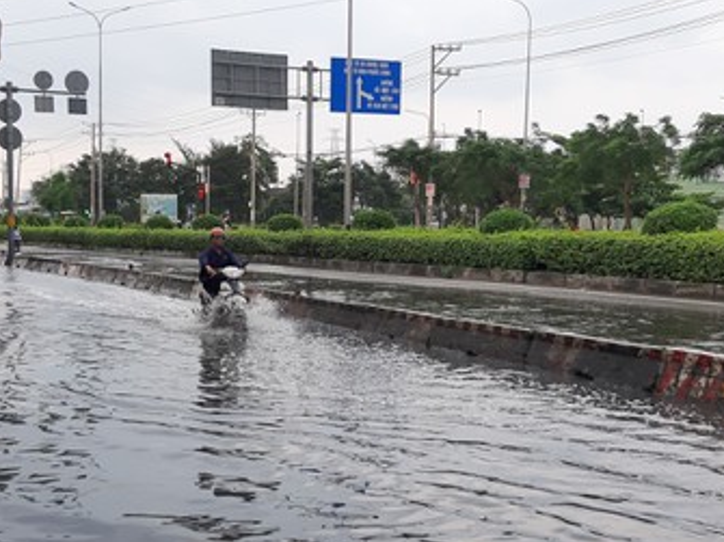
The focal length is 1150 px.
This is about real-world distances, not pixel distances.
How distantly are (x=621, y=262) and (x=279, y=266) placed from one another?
18882 mm

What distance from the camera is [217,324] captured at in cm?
1783

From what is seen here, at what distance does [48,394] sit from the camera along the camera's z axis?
10.4 meters

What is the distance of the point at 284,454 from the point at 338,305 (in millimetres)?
11320

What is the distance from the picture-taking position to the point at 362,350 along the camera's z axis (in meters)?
15.0

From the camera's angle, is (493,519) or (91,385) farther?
(91,385)

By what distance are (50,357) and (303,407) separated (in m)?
4.51

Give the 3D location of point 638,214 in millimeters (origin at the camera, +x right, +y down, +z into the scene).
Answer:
(15592, -3168, 66008)

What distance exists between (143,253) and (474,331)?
160 feet

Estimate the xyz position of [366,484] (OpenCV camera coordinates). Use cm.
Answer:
(2, 130, 699)

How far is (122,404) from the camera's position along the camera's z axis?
32.3ft

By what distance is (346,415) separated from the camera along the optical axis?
31.4 feet

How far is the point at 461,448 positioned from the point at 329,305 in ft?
37.0

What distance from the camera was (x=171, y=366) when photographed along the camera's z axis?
12.8 m

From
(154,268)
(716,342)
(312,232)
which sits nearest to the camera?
(716,342)

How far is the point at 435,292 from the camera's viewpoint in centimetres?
2973

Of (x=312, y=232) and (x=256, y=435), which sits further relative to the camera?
(x=312, y=232)

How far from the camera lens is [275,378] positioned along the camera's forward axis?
11.9 metres

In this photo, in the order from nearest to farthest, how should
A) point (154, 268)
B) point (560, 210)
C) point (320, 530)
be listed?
point (320, 530) < point (154, 268) < point (560, 210)

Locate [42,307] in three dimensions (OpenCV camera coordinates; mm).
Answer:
(-6024, 691, 21318)

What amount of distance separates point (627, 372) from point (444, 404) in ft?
8.26

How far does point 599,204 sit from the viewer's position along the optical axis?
6494cm

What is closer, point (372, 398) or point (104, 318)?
point (372, 398)
